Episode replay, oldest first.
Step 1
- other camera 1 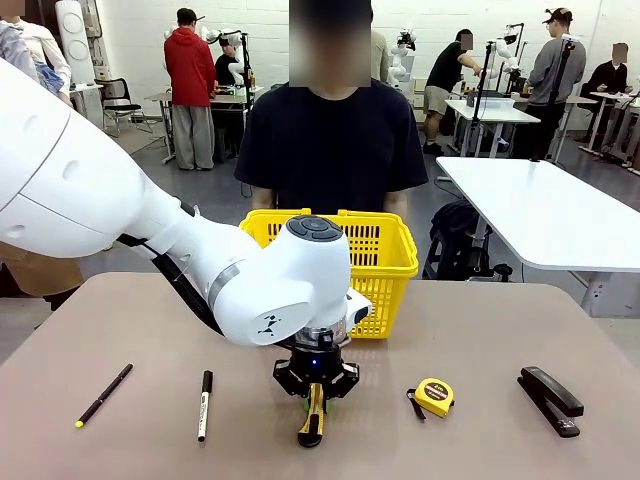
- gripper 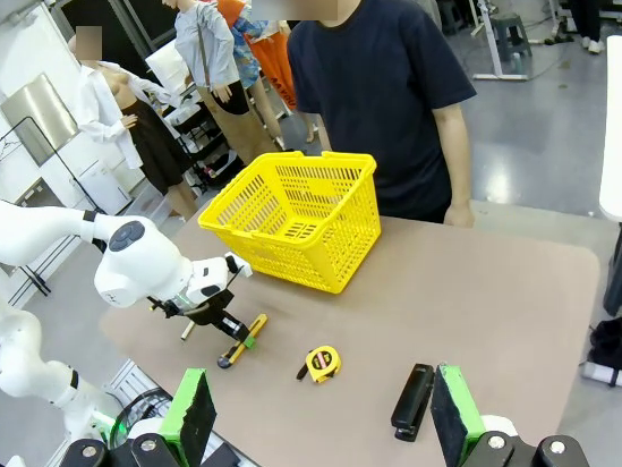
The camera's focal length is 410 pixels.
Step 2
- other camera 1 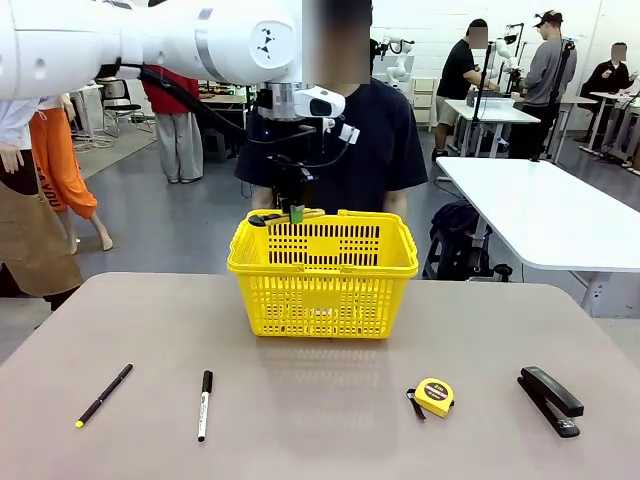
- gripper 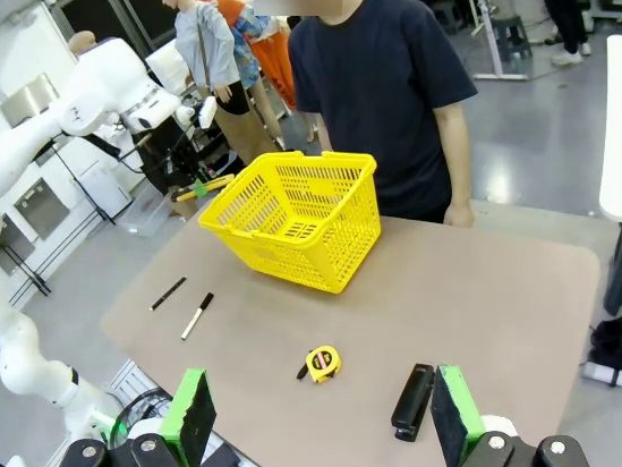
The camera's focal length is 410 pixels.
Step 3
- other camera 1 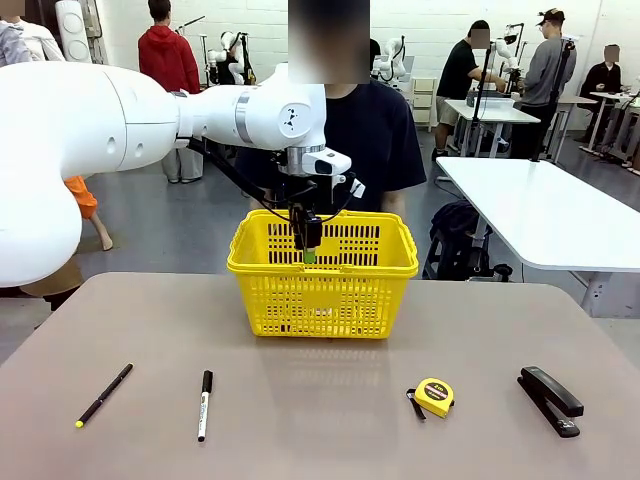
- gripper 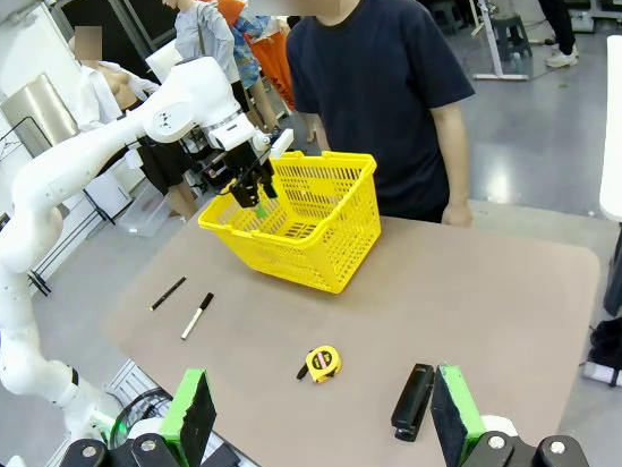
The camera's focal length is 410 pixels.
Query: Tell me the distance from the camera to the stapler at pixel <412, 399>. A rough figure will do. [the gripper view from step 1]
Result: 0.6 metres
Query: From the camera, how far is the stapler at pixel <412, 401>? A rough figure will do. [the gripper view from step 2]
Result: 0.6 metres
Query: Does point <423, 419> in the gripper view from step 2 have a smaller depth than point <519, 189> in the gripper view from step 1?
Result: yes
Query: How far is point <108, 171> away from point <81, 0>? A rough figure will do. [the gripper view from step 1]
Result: 1.9 metres
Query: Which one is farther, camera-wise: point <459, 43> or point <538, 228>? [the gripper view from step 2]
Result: point <459, 43>
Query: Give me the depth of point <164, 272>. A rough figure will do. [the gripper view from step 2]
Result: 1.2 metres
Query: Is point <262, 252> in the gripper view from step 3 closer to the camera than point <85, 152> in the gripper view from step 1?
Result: yes
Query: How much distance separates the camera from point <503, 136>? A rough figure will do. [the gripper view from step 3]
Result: 2.5 metres
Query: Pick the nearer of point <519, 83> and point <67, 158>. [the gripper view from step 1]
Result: point <519, 83>
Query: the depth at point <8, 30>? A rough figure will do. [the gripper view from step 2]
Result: 2.9 metres
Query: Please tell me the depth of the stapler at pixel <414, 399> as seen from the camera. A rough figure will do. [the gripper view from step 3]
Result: 0.6 metres
